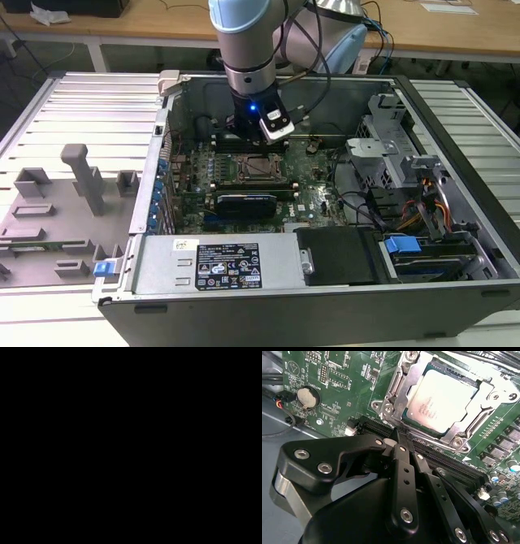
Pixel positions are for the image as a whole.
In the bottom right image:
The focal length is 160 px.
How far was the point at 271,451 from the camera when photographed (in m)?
0.148

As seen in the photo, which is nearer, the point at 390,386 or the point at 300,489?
the point at 300,489

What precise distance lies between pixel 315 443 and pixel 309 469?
0.72 inches

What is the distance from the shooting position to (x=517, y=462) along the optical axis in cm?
14.7

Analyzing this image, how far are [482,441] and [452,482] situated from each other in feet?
0.197

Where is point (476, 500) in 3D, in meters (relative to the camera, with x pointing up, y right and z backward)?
(-0.055, 0.089, -0.162)

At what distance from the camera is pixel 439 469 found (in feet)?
0.400

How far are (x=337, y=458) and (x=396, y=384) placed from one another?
8.1 centimetres

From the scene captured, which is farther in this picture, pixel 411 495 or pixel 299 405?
pixel 299 405

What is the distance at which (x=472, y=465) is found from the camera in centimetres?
16.1

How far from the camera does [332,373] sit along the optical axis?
142mm

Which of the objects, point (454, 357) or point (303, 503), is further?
point (454, 357)

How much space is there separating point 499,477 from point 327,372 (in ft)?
0.632

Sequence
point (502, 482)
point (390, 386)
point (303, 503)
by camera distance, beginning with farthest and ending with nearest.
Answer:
point (502, 482)
point (390, 386)
point (303, 503)

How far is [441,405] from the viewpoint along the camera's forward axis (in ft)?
0.418

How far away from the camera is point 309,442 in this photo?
7.8cm

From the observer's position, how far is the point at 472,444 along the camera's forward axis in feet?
0.486

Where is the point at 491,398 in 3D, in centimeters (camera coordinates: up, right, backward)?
(3.7, 7.6, -11.8)

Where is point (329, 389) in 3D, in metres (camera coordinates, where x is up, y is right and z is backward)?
(0.054, -0.057, -0.151)

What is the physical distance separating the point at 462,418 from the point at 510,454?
0.199ft

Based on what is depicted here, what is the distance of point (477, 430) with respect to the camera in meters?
0.135

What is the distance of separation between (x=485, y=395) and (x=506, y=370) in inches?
0.79

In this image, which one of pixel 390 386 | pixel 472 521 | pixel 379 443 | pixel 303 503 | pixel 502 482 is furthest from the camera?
pixel 502 482
